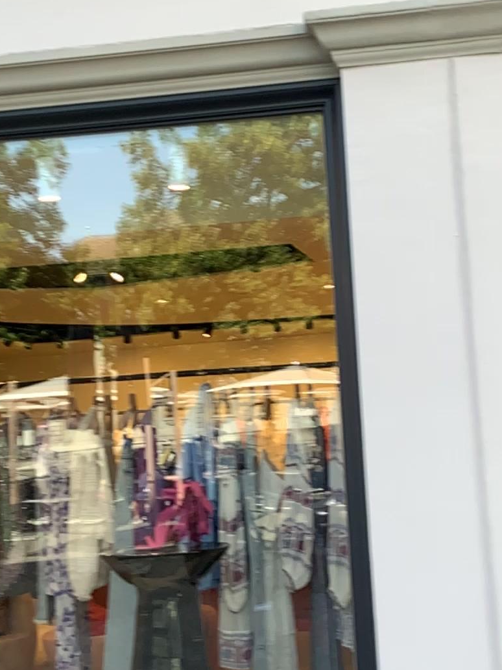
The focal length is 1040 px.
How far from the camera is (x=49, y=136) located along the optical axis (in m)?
3.12

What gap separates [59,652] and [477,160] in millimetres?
2346

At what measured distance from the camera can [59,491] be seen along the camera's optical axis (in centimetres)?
396

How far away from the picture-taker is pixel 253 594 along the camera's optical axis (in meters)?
3.88

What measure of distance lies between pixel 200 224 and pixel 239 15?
1168 millimetres

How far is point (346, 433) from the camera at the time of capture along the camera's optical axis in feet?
9.23

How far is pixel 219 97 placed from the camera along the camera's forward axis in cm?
293

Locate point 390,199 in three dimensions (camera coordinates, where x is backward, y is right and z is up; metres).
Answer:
(-2.74, 0.37, 0.36)

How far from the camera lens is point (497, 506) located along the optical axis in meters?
2.64

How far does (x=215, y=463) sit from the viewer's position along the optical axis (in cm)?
390

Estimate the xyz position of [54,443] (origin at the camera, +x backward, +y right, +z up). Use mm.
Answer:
(-3971, -737, -405)

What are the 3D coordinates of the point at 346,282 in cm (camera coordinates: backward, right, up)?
(-283, 26, 14)

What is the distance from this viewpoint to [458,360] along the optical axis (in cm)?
268

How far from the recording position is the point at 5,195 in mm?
3289

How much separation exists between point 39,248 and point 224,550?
4.26 feet

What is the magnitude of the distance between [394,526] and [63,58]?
1.59 meters
